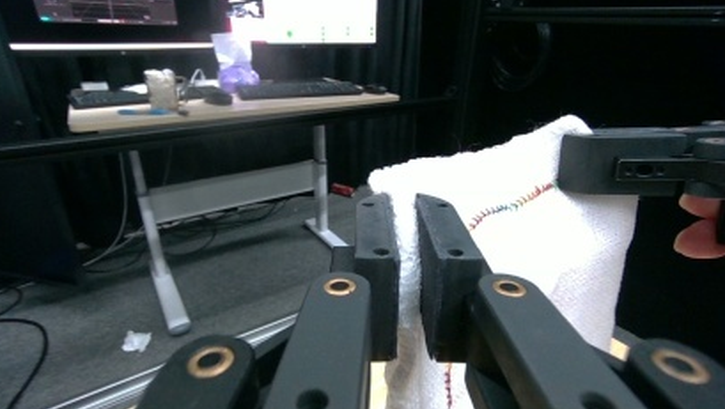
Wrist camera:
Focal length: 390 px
| the surface at <70, 68> z-depth | 155.2 centimeters |
| farther of the towel located at <527, 232> and the desk located at <227, 103> | The desk |
| viewer distance to the surface at <84, 103> | 108.3 centimeters |
